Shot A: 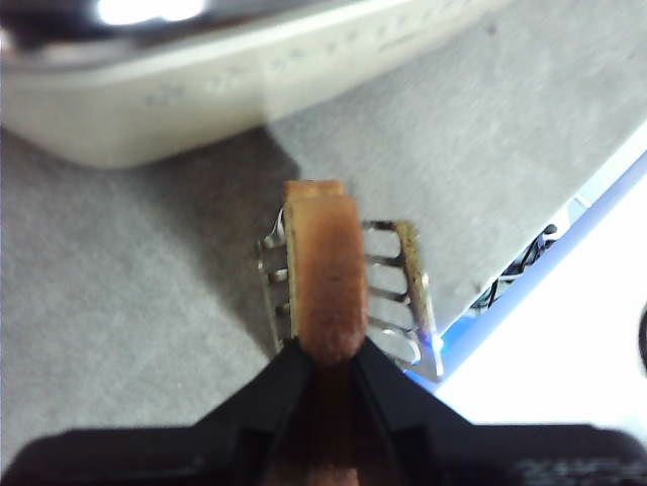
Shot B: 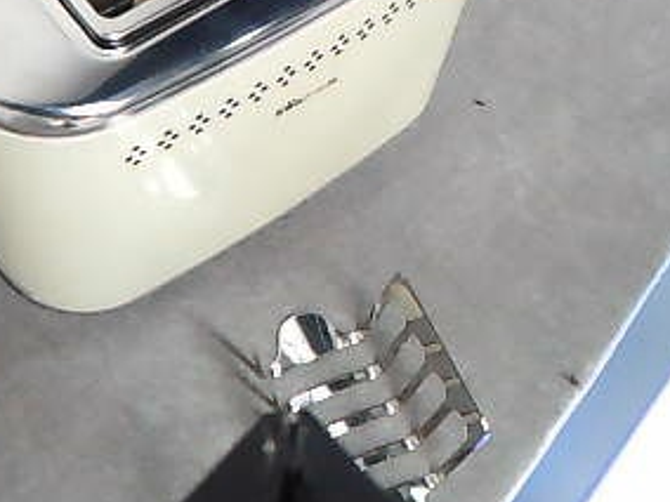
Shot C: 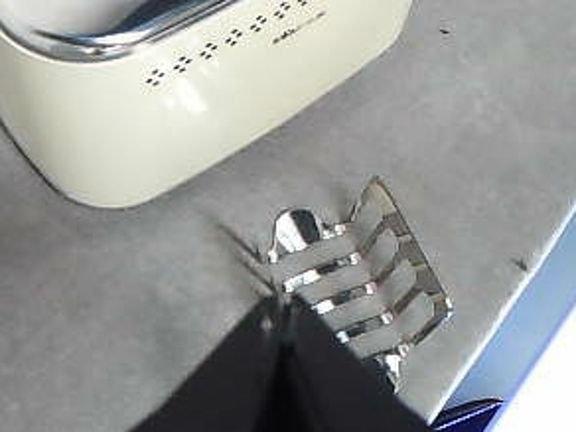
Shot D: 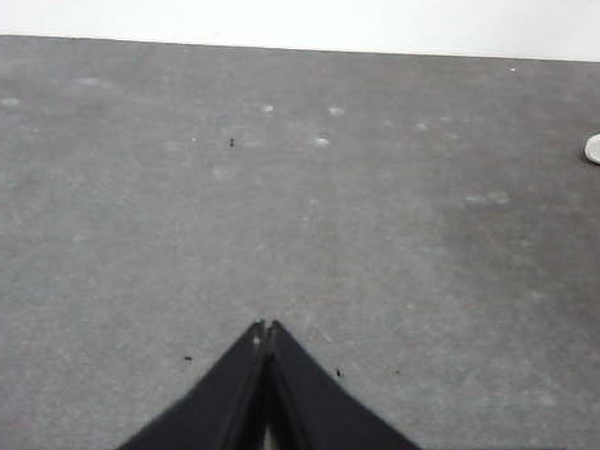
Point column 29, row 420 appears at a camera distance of 24 centimeters.
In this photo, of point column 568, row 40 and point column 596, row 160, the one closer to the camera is point column 596, row 160.
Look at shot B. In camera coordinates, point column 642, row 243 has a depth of 56 centimeters.
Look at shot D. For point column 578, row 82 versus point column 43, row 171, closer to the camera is point column 43, row 171.
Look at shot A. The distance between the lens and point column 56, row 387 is 22 centimeters.
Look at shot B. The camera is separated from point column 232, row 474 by 11 centimeters.
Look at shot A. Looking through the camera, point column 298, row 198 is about 13 centimeters away.
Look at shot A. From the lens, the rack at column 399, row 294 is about 23 centimeters away.
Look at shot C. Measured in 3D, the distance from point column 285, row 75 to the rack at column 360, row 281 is 12 centimeters.
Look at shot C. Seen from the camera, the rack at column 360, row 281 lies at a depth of 50 centimeters.
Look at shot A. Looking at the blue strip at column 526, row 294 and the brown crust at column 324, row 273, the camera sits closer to the brown crust.
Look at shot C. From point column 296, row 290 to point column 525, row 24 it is 24 centimeters.
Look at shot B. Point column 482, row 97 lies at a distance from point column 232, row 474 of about 50 centimeters.
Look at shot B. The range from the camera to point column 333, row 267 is 54 centimeters.
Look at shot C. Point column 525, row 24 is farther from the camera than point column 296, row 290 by 9 centimeters.
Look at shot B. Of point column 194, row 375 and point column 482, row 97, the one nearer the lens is point column 194, row 375.
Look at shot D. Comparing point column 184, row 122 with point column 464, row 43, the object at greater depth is point column 464, row 43.
